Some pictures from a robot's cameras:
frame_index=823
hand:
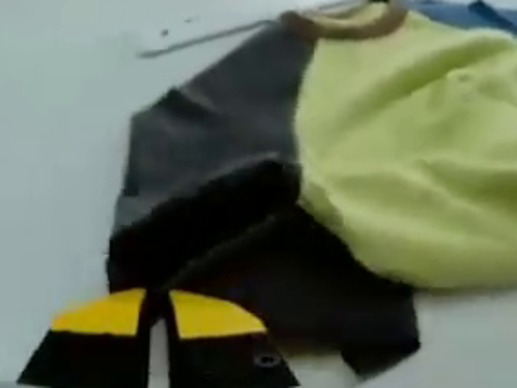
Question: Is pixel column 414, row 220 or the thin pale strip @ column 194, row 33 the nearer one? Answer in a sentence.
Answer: Checking pixel column 414, row 220 against the thin pale strip @ column 194, row 33, the one with less depth is pixel column 414, row 220.

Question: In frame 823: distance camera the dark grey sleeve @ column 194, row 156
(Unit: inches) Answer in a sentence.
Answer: The distance from the camera to the dark grey sleeve @ column 194, row 156 comes out to 8.3 inches.

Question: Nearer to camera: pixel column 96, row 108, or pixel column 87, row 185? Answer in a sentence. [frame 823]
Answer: Of pixel column 96, row 108 and pixel column 87, row 185, the camera is closer to pixel column 87, row 185.

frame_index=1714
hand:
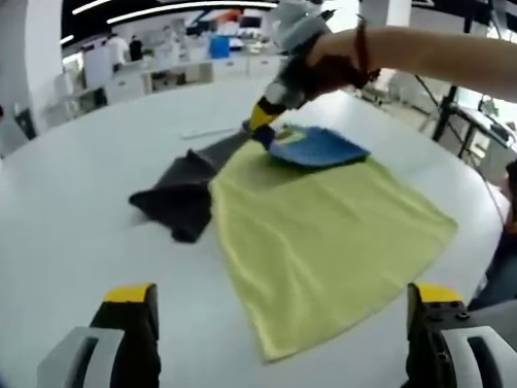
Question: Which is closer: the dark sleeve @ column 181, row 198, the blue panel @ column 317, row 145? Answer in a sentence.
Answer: Of the dark sleeve @ column 181, row 198 and the blue panel @ column 317, row 145, the one in front from the camera's view is the dark sleeve.

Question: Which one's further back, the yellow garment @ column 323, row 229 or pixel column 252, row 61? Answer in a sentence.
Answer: In terms of distance to the camera, between the yellow garment @ column 323, row 229 and pixel column 252, row 61 the larger belongs to pixel column 252, row 61.

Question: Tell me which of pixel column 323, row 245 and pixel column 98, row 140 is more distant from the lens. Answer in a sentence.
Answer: Of pixel column 323, row 245 and pixel column 98, row 140, the camera is farther from pixel column 98, row 140.

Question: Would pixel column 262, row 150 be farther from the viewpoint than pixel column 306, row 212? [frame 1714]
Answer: yes

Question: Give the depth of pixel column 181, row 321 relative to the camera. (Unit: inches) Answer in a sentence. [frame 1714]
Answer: Pixel column 181, row 321 appears at a camera distance of 7.2 inches.

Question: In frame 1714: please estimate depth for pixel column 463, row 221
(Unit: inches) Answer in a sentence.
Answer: The camera is separated from pixel column 463, row 221 by 10.7 inches.

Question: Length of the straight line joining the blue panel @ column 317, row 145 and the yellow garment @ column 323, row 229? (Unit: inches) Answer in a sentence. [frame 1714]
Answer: The distance separating the blue panel @ column 317, row 145 and the yellow garment @ column 323, row 229 is roughly 9.2 inches.

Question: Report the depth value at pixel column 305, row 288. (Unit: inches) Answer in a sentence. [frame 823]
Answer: Pixel column 305, row 288 appears at a camera distance of 6.3 inches.

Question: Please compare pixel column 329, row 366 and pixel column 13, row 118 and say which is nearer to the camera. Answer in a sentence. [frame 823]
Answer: When pixel column 329, row 366 and pixel column 13, row 118 are compared by distance to the camera, the closer is pixel column 329, row 366.

